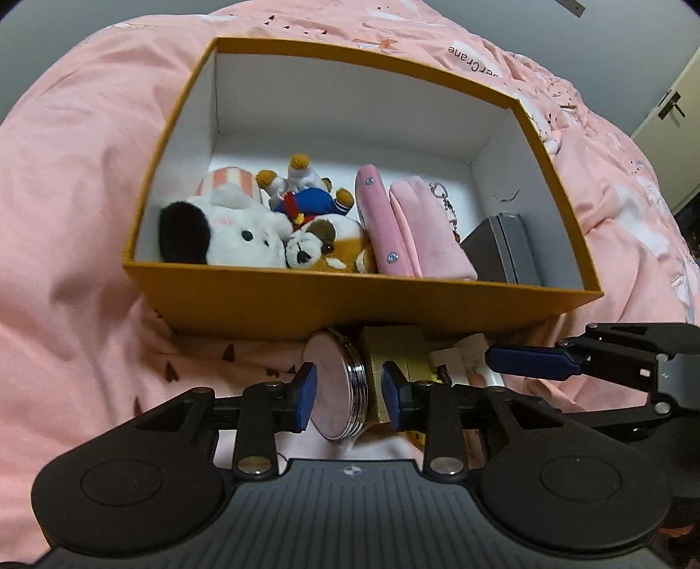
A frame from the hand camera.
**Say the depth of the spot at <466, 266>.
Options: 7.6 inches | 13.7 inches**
7.6 inches

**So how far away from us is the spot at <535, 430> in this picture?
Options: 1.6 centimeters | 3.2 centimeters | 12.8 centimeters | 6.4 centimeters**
6.4 centimeters

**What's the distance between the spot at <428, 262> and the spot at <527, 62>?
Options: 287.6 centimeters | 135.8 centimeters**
135.8 centimeters

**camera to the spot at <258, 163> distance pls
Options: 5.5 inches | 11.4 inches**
11.4 inches

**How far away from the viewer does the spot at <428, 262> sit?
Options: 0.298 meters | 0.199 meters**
0.199 meters

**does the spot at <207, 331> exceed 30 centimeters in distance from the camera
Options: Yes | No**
No

